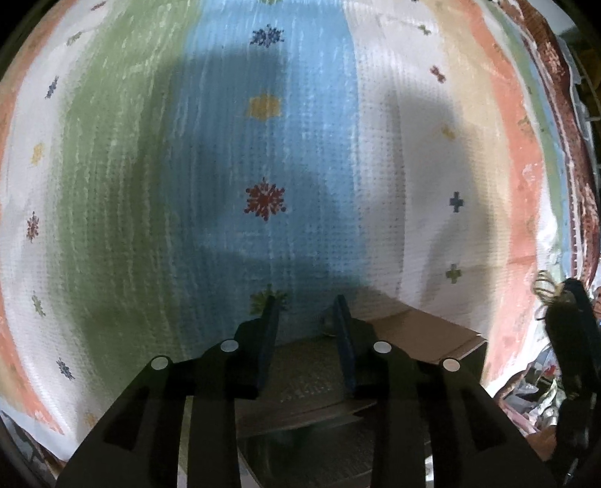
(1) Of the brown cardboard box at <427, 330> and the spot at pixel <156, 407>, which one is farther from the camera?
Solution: The brown cardboard box at <427, 330> is the more distant one.
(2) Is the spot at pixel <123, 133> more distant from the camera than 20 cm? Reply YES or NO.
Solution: NO.
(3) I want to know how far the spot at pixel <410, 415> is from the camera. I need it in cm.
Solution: 4.5 cm, roughly.
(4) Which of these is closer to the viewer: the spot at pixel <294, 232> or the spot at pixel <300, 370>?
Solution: the spot at pixel <300, 370>
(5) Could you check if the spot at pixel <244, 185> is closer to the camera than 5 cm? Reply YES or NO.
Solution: NO.
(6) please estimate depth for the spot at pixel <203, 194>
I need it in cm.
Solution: Approximately 11.4 cm.
